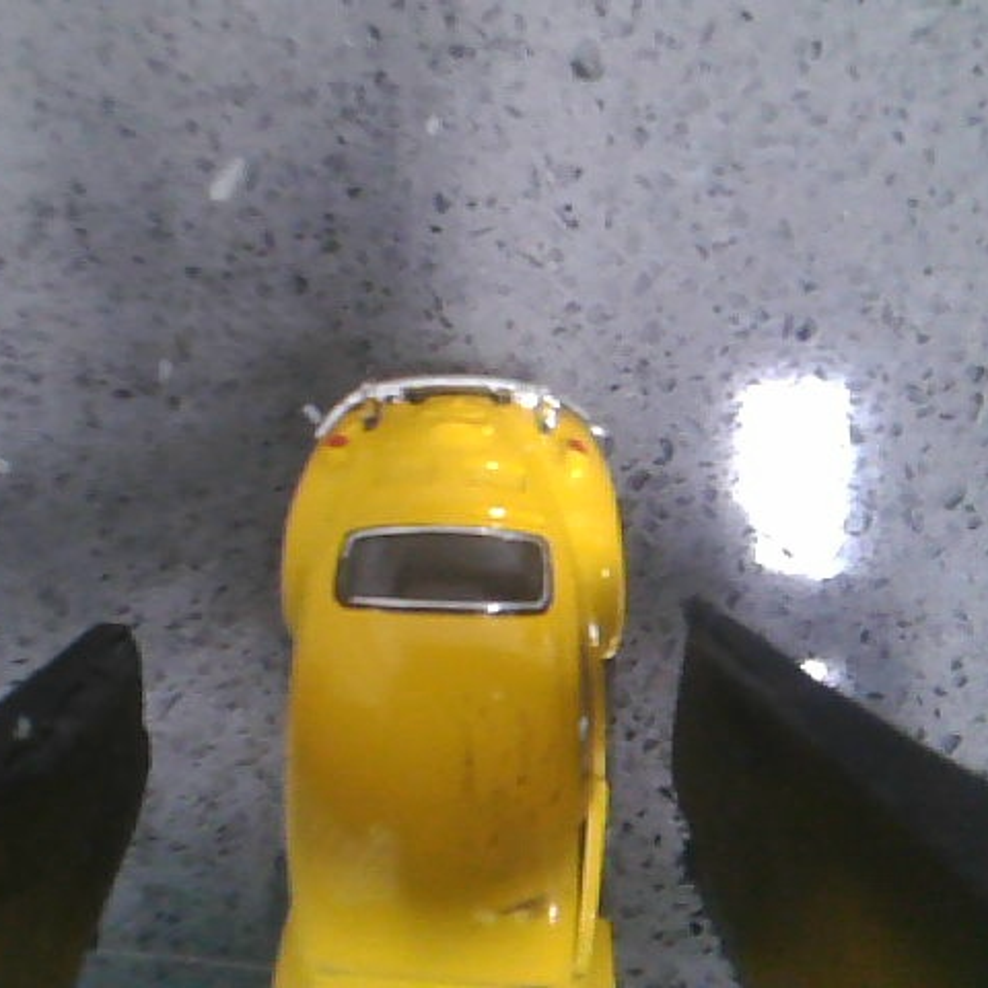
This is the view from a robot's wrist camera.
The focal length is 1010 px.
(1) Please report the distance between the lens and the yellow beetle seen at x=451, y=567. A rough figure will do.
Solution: approx. 5 inches
